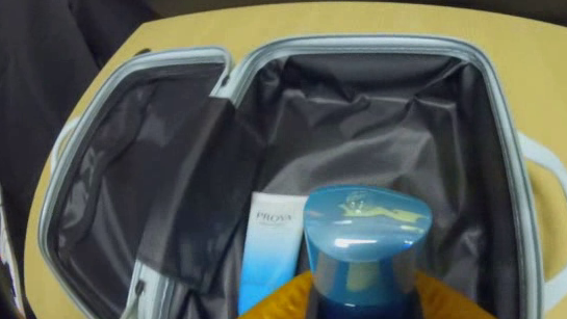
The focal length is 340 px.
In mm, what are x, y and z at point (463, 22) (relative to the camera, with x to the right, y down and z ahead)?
(277, -253, 450)

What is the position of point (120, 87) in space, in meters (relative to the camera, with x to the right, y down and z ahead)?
(-0.226, -0.106, 0.418)

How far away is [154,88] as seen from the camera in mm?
429

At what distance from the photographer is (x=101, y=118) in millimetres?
403

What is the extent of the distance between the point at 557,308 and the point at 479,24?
47.6 cm

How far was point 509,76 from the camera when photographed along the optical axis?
14.46 inches

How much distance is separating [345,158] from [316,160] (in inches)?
1.09

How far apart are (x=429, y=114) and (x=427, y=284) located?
0.251 meters

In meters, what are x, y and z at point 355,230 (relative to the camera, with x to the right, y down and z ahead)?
(0.020, 0.023, 0.094)

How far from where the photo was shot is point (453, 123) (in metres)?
0.307

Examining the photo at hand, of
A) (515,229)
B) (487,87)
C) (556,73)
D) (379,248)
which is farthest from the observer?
(556,73)

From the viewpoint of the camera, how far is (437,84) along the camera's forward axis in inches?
12.36

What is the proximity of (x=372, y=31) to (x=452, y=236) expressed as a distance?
1.250ft

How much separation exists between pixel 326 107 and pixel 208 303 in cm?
24.8

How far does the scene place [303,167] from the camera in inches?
12.64

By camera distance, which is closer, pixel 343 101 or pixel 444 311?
pixel 444 311

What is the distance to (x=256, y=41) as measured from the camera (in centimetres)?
52.1

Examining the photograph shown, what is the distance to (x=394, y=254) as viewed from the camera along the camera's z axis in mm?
89

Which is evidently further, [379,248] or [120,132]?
[120,132]

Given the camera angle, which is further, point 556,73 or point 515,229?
point 556,73

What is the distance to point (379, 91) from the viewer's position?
34.0 cm

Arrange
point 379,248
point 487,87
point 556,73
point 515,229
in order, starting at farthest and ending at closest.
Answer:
point 556,73 > point 487,87 > point 515,229 > point 379,248

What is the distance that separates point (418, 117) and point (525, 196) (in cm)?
15.8
